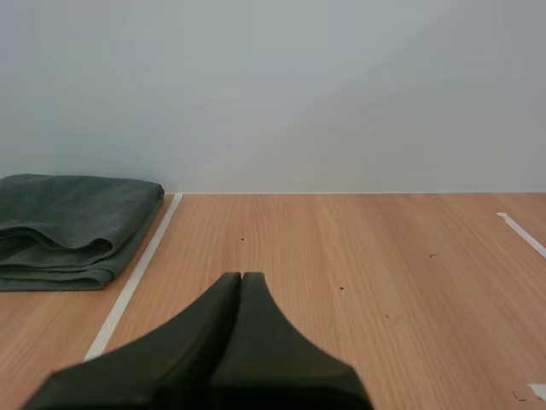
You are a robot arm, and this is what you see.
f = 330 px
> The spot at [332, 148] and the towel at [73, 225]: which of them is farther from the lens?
The spot at [332, 148]
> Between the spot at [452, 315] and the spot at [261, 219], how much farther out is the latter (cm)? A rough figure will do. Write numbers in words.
Fourteen centimetres
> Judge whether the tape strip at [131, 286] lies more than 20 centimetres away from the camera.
Yes
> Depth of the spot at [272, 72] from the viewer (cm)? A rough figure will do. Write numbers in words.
Forty-one centimetres
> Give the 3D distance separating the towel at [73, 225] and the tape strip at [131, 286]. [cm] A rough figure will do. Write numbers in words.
Ten centimetres
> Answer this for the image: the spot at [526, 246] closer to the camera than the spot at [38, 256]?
No
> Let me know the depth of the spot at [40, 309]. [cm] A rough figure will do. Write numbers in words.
Thirty centimetres
